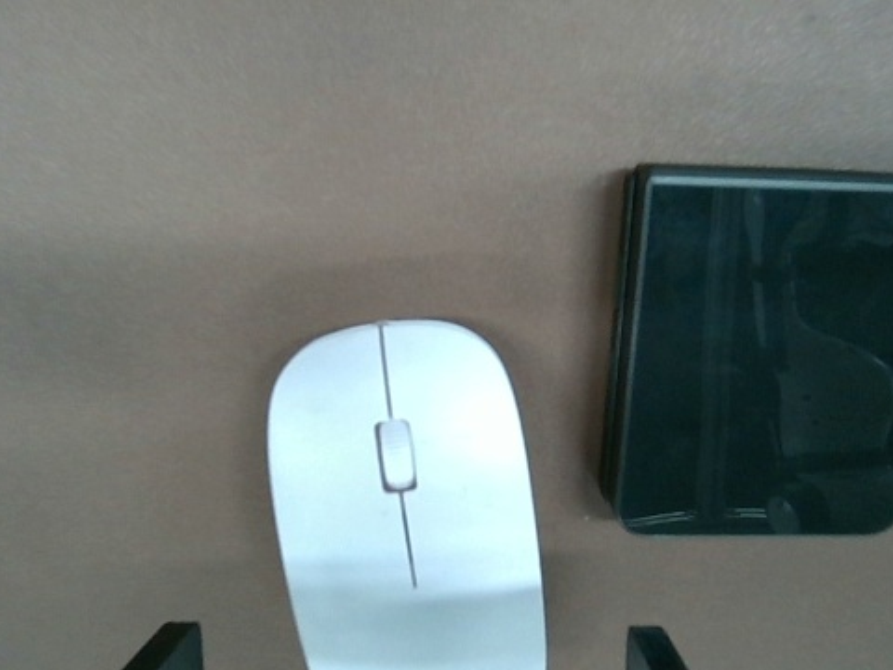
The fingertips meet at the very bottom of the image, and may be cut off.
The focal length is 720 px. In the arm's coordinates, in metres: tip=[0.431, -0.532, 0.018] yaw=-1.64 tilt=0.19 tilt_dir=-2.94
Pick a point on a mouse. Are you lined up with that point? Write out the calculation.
Mouse: at (399, 460)
Where the gripper would land: (414, 656)
Offset right in the image ≈ -0.001 m
Offset up in the image ≈ 0.049 m
Image right, in the arm's axes = (cos(yaw), sin(yaw)) = (cos(-1.64), sin(-1.64)) = (-0.069, -0.998)
Image up, in the arm's axes = (-sin(yaw), cos(yaw)) = (0.998, -0.069)
Move = offset right * image right + offset up * image up = -0.001 * (-0.069, -0.998) + 0.049 * (0.998, -0.069) = (0.049, -0.002) m
Target = tip + move = (0.431, -0.532) + (0.049, -0.002) = (0.480, -0.534) m
Distance to move = sqrt(0.049^2 + (-0.002)^2) = 0.049 m
Lined up (within 0.02 m)? 0.049 >= 0.02, so no
